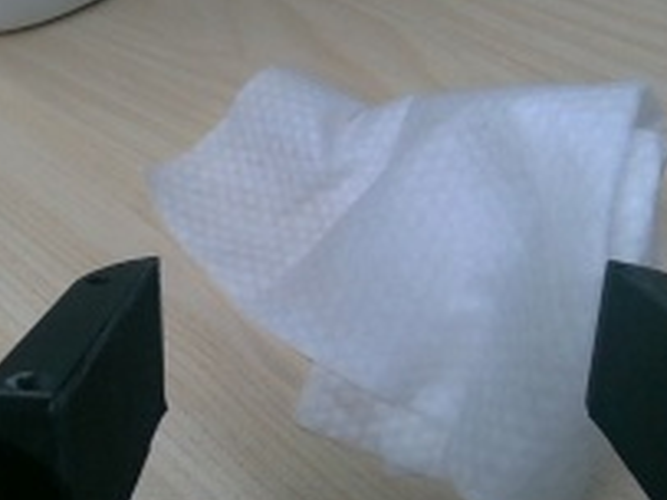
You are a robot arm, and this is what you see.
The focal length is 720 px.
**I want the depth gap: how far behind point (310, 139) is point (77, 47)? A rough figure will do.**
4 cm

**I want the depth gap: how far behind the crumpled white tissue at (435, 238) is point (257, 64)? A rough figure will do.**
5 cm

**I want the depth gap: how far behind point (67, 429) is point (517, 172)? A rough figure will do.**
7 cm

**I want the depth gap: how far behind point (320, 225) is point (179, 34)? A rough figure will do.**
4 cm

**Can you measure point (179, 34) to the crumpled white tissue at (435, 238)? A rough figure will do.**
11 cm

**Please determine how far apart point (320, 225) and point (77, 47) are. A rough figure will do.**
10 cm

